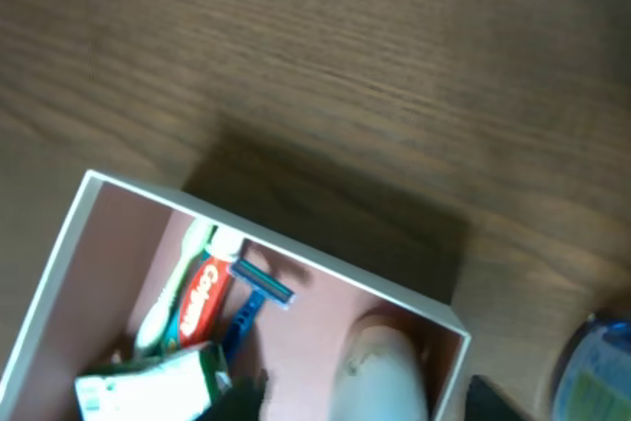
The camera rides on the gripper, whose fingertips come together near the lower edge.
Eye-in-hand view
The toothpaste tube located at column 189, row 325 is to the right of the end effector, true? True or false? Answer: False
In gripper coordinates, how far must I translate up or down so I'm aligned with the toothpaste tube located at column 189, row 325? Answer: Down 93 millimeters
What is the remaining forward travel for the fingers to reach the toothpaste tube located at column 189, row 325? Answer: 166 millimeters
